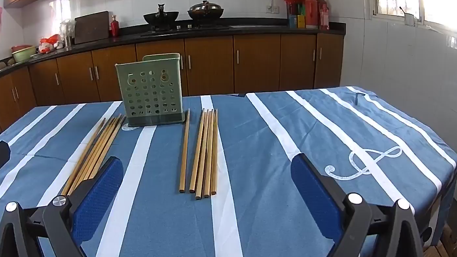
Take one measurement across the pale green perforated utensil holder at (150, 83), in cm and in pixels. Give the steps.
Actual size ≈ 12.6 cm
Edge pixels: (121, 92), (181, 87)
Size in pixels = √((181 − 121)² + (92 − 87)²) = 60 px
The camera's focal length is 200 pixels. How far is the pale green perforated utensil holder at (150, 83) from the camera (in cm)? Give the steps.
Distance = focal length × actual size ÷ size in pixels = 200 × 12.6 ÷ 60 = 42.0 cm
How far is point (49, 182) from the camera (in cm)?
23.7
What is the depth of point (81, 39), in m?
1.764
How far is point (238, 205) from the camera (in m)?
0.222
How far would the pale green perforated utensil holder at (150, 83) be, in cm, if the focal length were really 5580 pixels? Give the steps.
Distance = focal length × actual size ÷ size in pixels = 5580 × 12.6 ÷ 60 = 1171.8 cm
